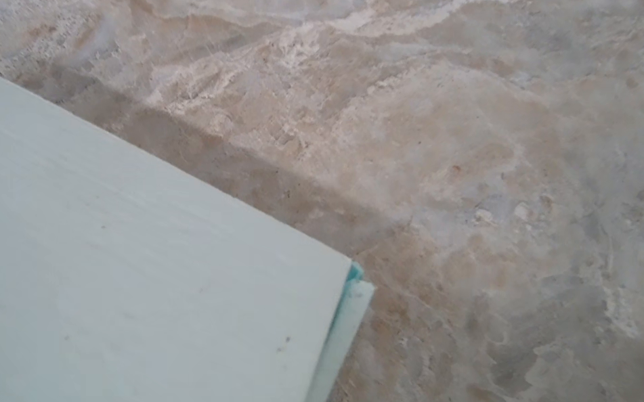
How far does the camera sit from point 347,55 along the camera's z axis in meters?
0.221

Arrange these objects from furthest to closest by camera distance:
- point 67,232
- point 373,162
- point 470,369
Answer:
point 373,162 > point 470,369 > point 67,232

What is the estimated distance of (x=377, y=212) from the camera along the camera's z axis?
0.197m

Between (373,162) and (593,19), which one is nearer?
(373,162)

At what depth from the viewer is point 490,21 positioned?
0.244m

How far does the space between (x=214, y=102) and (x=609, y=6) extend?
197 millimetres

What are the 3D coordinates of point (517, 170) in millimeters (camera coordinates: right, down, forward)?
(80, -10, 218)

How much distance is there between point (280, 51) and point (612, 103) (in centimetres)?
15.1

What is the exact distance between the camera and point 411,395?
0.571 ft

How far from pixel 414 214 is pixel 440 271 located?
0.078ft

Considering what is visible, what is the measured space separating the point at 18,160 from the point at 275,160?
0.100 metres

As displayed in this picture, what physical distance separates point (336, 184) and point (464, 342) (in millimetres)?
76

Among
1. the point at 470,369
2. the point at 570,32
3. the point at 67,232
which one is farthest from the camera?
the point at 570,32

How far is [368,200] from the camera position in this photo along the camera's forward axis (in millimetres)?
198

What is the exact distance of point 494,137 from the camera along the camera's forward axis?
222 mm

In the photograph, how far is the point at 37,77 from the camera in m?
0.184

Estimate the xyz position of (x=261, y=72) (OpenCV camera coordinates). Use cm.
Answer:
(-2.9, -5.2, 20.8)

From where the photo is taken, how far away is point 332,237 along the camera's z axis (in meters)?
0.189

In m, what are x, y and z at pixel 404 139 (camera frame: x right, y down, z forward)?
(0.033, -0.023, 0.212)

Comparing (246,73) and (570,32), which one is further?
(570,32)

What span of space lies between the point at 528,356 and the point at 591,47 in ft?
0.468

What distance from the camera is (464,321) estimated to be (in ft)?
0.620

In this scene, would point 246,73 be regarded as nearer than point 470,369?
No
